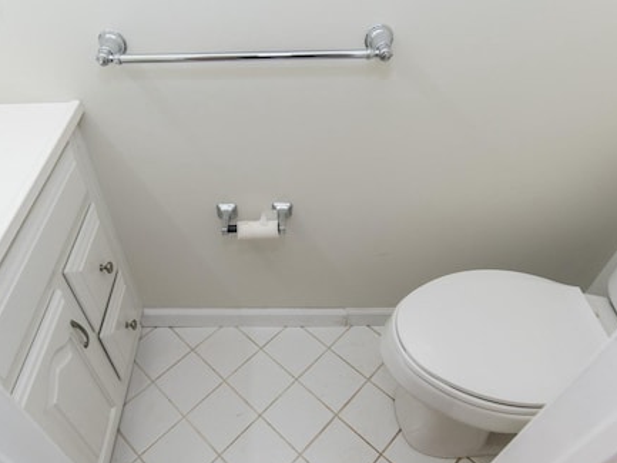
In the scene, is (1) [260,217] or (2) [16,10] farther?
(1) [260,217]

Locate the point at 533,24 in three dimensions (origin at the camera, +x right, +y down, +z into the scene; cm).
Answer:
(45, -41, 93)

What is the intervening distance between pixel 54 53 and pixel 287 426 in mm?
1151

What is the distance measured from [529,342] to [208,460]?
918 mm

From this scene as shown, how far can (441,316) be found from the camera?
3.44 ft

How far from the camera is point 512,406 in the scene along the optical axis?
91 cm

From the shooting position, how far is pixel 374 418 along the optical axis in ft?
4.37

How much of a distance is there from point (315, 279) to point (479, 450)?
70cm

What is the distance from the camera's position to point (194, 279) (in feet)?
4.66

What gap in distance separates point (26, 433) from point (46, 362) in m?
0.36

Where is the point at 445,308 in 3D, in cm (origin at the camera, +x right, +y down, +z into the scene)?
(33, 19, 107)

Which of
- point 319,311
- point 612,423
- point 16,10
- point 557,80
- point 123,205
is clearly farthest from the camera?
point 319,311

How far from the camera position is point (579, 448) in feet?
1.41

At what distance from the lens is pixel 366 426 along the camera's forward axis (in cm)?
131

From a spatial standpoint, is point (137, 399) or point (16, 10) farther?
point (137, 399)

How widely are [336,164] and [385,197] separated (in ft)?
0.59

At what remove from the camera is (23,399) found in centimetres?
72

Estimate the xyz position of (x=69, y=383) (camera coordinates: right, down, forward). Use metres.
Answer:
(-0.52, 0.33, 0.89)

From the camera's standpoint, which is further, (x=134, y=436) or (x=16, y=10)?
(x=134, y=436)

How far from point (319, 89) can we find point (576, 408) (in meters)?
0.78

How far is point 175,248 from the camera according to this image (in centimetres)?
132

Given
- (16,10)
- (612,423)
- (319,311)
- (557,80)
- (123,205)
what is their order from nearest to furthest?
(612,423), (16,10), (557,80), (123,205), (319,311)

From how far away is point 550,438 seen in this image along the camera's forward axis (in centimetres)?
48
